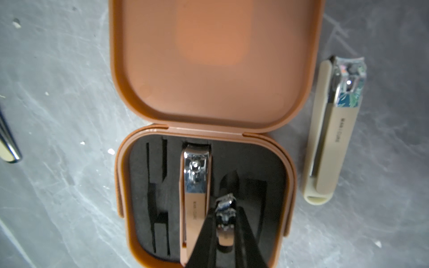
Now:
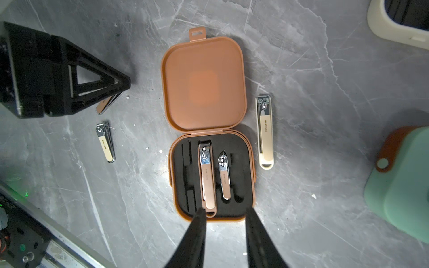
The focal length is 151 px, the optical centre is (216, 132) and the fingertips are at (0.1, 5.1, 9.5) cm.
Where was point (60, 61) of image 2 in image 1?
out of view
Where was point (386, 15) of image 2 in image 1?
out of view
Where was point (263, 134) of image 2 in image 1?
[329, 145]
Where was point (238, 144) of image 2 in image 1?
[268, 165]
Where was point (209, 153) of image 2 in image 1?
[205, 171]
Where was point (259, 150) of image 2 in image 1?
[310, 171]
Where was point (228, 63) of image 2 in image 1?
out of view
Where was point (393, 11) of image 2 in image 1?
out of view
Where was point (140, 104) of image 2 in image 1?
[51, 45]
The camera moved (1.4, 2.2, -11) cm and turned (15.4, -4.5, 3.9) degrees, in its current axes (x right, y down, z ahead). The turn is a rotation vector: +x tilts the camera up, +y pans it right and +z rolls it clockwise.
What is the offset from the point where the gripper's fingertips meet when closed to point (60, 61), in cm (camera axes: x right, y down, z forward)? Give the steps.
In image 1: out of view, so can't triangulate
Estimated depth ≈ 13.6 cm
Right of the camera ≈ -14.2 cm
Down from the camera ≈ -6.0 cm
From the fingertips = (right, down, depth) - fingertips = (-14.2, -6.0, 13.6) - (0.1, 5.1, 9.5) = (-14.3, -11.1, 4.1) cm
Between the fingers? no
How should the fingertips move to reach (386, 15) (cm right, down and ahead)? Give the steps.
In image 1: out of view, so can't triangulate
Estimated depth ≈ 16.0 cm
Right of the camera ≈ 18.1 cm
Down from the camera ≈ -11.6 cm
From the fingertips = (right, down, depth) - fingertips = (18.1, -11.6, 16.0) - (0.1, 5.1, 9.5) = (18.0, -16.7, 6.5) cm
Between the fingers? no
